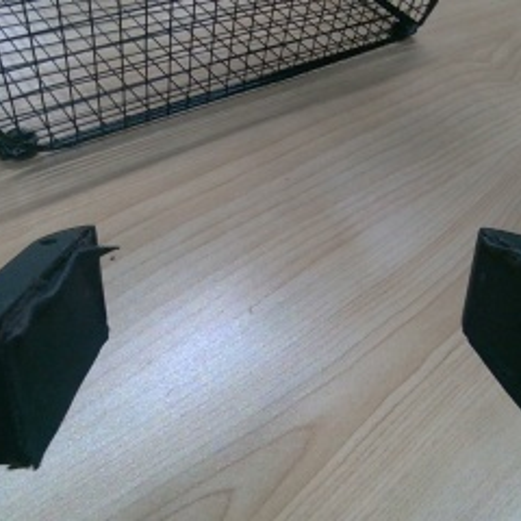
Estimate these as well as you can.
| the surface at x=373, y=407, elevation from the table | 0.0 centimeters. |
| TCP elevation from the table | 9.7 centimeters. |
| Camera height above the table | 18.1 centimeters. |
